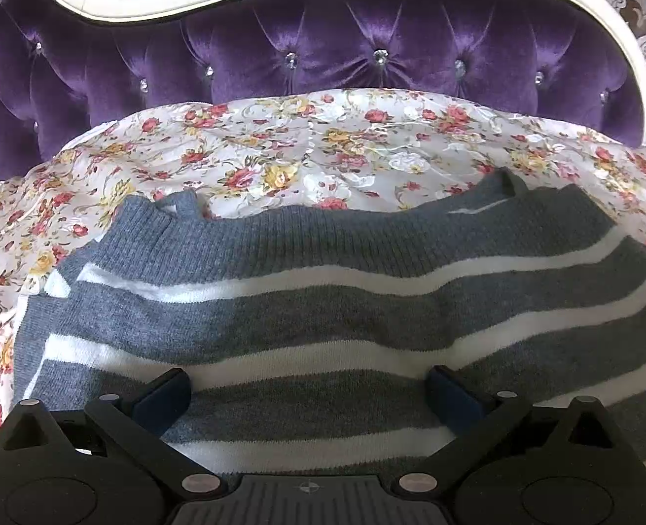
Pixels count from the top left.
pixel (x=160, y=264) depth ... 6.3 in
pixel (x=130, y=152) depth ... 12.6 in
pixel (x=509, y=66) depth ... 12.4 in
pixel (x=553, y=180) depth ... 9.8 in
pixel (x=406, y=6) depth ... 11.7 in
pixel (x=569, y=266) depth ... 6.4 in
